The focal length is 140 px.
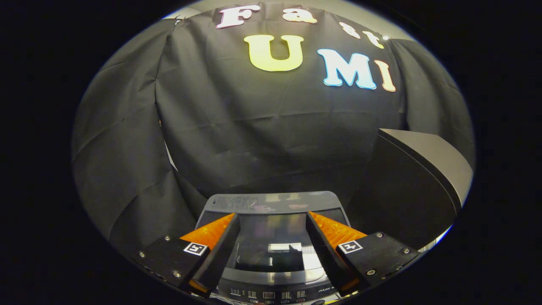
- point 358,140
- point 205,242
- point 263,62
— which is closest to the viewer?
point 205,242

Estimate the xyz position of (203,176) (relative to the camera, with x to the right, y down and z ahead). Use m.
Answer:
(-0.329, 0.096, 0.579)

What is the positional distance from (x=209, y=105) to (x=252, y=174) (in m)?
0.409

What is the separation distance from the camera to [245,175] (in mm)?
651

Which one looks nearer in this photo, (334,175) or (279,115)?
(279,115)

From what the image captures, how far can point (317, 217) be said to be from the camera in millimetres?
137

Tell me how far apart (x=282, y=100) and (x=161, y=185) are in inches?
27.09

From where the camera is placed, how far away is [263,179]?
2.242 ft

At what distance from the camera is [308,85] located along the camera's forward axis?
536 millimetres

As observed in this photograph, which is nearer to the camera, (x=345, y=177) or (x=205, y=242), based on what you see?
(x=205, y=242)

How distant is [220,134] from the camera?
551 mm

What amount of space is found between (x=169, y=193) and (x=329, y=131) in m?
0.831

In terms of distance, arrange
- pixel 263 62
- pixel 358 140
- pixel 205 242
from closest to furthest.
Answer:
pixel 205 242 < pixel 263 62 < pixel 358 140

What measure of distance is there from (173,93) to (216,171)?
17.78 inches

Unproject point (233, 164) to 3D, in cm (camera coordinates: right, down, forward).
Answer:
(-18.6, 3.3, 61.7)

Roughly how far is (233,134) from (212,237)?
52.3 cm

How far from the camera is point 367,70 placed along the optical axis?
49.0 cm

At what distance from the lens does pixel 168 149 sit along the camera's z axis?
480mm

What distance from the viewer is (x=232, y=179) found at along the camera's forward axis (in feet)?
2.073

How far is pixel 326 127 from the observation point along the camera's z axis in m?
0.622

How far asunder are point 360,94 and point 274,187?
2.435 ft

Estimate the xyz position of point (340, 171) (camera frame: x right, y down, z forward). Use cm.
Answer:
(37.6, 8.7, 71.8)
